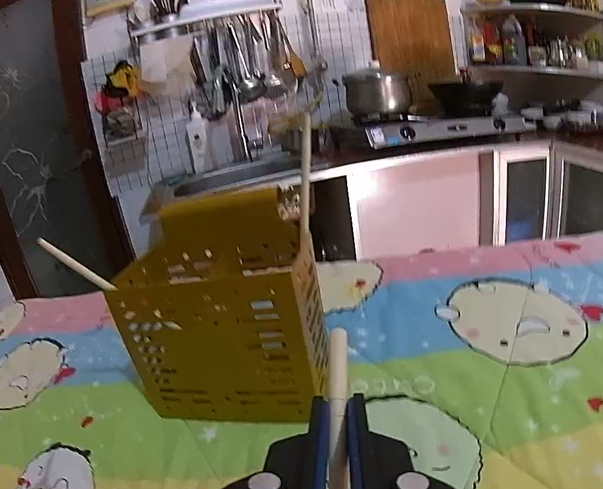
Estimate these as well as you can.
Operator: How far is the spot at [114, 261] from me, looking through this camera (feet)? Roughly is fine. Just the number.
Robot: 5
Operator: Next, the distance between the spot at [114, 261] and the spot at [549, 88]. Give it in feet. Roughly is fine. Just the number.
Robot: 8
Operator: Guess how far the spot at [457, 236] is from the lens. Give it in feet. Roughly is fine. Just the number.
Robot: 5
